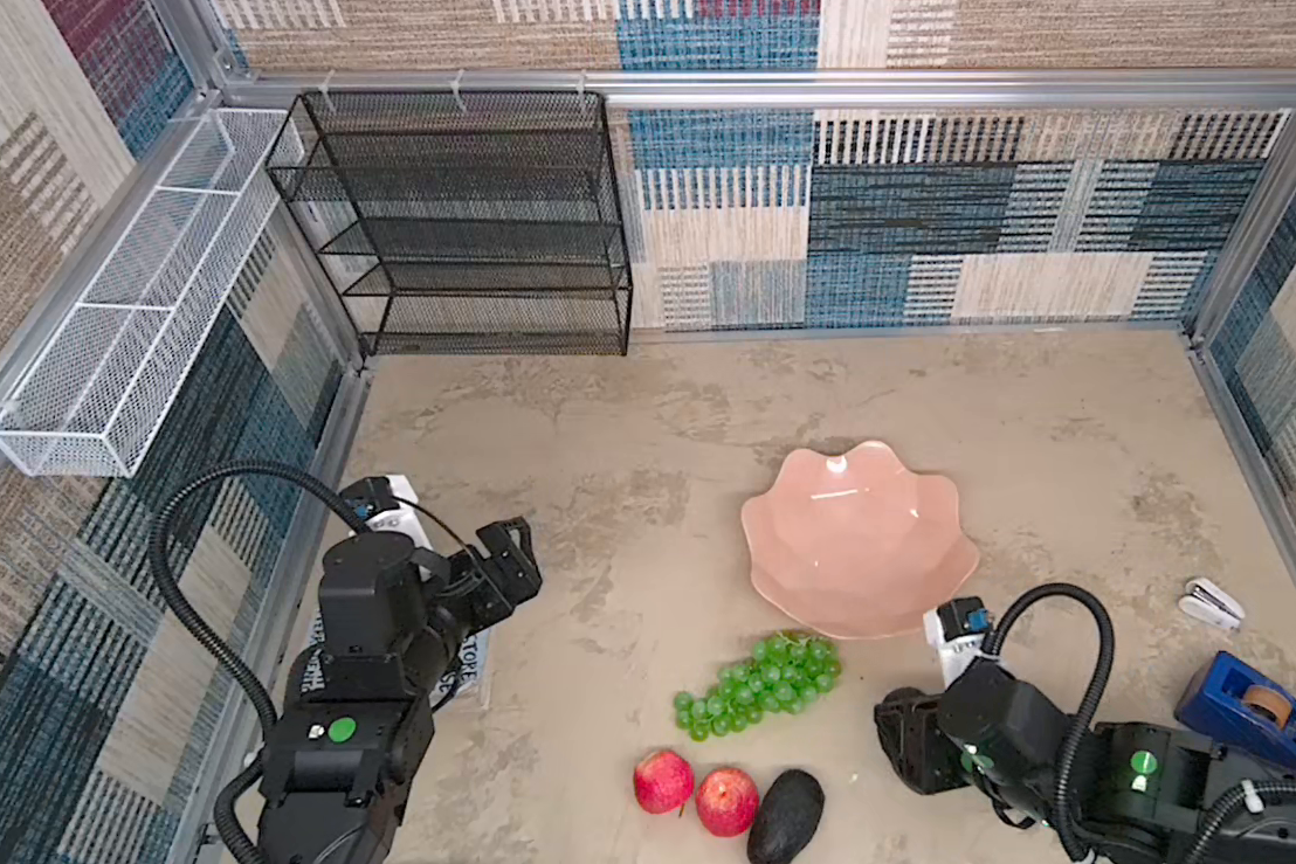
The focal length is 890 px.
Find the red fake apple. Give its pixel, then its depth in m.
(728, 800), 0.795 m
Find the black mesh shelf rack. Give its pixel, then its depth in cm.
(445, 222), 113.2 cm
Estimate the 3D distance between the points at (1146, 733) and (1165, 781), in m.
0.034
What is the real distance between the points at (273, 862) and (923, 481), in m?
0.727
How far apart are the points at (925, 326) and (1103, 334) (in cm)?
25.1
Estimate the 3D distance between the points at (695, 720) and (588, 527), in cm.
27.5
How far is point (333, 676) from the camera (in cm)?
56.4
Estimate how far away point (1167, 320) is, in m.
1.278
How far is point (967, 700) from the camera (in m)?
0.607
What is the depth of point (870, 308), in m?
1.255
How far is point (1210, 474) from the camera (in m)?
1.083
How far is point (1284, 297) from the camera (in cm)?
109.3
